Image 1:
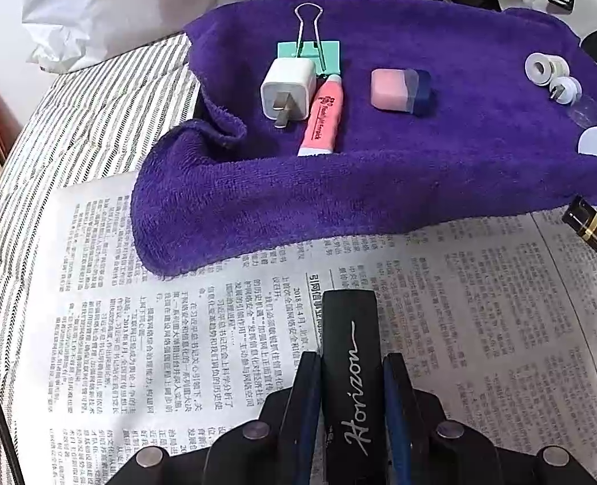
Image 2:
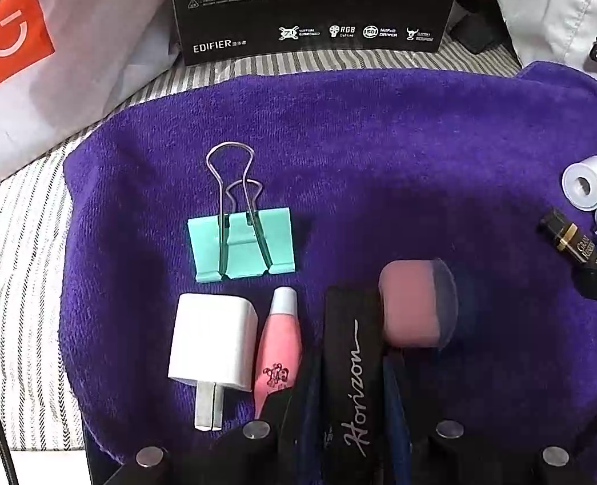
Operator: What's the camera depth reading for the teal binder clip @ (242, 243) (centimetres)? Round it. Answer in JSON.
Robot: {"value_cm": 14}
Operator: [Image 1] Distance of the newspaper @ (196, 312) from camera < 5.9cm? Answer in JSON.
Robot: {"value": false}
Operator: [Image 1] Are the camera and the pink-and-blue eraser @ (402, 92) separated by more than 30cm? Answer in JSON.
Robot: {"value": false}
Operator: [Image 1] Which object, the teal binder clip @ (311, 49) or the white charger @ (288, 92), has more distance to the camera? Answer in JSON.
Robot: {"value": "teal binder clip"}
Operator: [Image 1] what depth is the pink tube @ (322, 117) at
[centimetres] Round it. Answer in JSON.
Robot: {"value_cm": 18}
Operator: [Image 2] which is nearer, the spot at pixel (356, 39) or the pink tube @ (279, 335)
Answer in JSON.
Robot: {"value": "pink tube @ (279, 335)"}
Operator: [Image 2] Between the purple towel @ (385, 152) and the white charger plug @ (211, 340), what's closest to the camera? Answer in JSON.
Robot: {"value": "white charger plug"}
